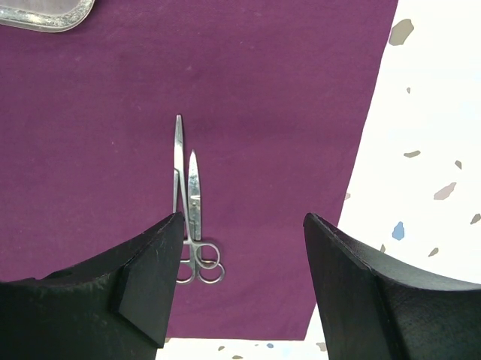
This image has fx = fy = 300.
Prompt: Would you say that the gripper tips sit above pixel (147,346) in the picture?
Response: yes

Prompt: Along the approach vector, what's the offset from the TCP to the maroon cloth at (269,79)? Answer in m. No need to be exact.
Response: 0.11

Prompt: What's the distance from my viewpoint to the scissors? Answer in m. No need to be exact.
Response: 0.25

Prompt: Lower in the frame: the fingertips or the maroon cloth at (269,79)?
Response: the fingertips

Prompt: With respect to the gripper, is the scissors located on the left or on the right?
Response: left

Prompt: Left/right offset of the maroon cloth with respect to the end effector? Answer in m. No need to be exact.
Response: right by 0.02

